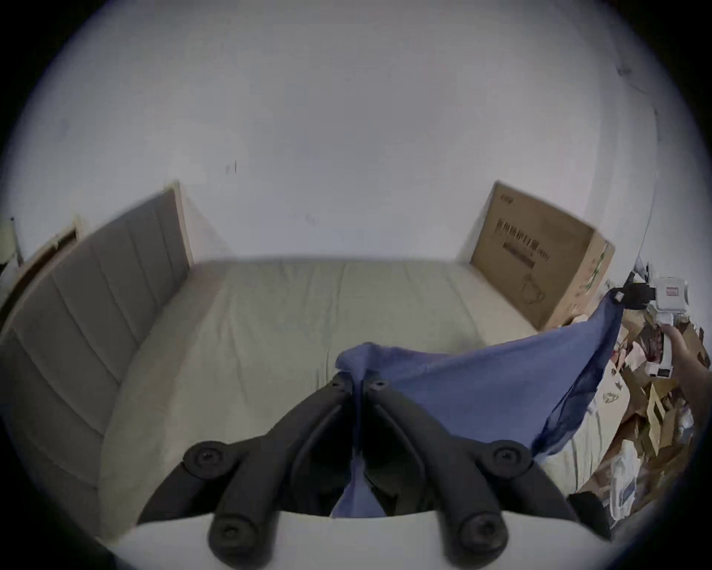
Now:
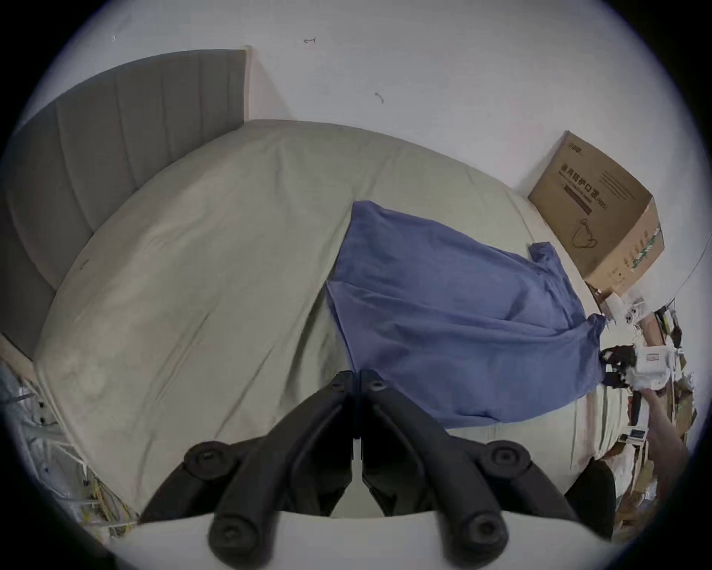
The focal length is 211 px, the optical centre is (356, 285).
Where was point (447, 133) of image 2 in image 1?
[380, 237]
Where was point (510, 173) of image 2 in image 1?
[447, 248]
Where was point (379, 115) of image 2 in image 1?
[313, 239]
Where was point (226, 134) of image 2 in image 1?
[176, 293]
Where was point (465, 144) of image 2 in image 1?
[398, 241]
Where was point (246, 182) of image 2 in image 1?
[216, 390]
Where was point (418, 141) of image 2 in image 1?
[354, 253]
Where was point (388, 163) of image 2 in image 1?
[328, 317]
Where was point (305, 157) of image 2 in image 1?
[254, 339]
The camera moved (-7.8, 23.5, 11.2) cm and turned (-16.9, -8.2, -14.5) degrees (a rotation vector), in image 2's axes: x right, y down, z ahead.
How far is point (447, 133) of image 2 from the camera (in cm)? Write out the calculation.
In image 1: (380, 237)
Lens distortion: too large to triangulate
Depth ≈ 71.8 cm
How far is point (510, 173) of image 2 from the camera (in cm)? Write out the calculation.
In image 1: (447, 248)
Lens distortion: too large to triangulate
Depth ≈ 79.1 cm
